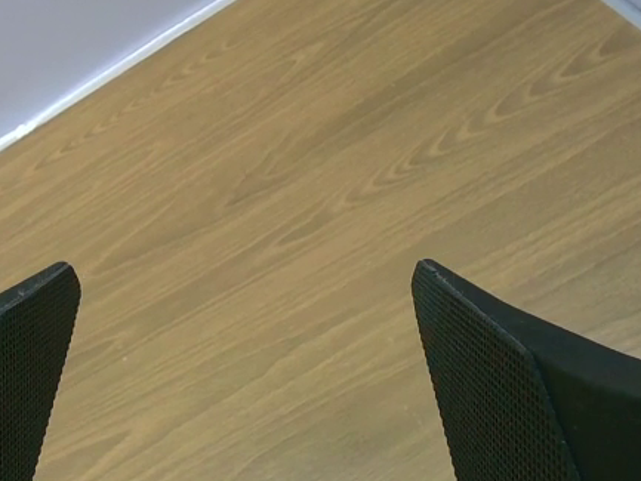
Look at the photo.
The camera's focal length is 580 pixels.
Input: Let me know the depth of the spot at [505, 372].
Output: roughly 9.8 cm
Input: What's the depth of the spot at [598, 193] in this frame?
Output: roughly 35.4 cm
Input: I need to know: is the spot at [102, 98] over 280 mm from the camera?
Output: yes
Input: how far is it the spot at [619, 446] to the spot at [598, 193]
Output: roughly 31.8 cm
